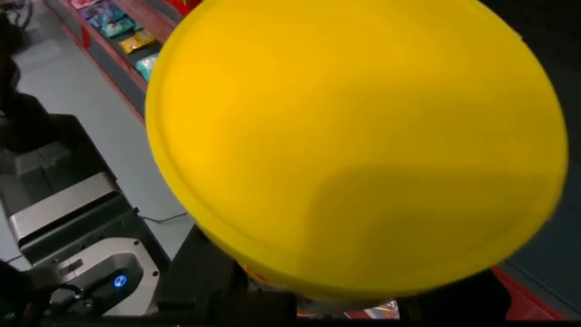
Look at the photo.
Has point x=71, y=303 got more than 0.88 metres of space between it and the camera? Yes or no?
no
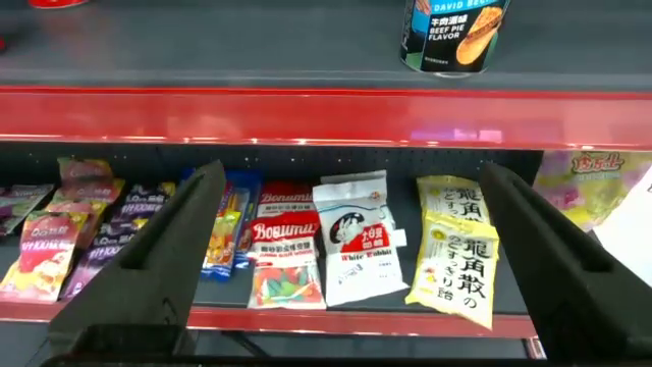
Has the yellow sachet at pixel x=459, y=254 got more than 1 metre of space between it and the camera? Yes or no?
no
